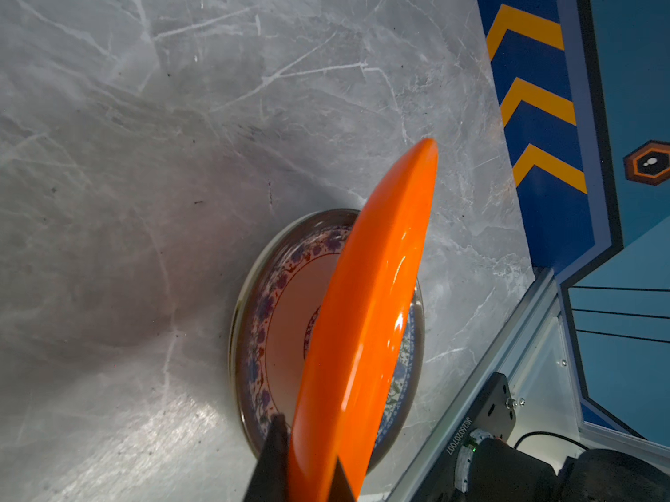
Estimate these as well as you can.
Given the gripper's current pointing direction, how far ahead of the fingertips is the blue-patterned plate at (279,323) (cm)? Round it. Answer: 6
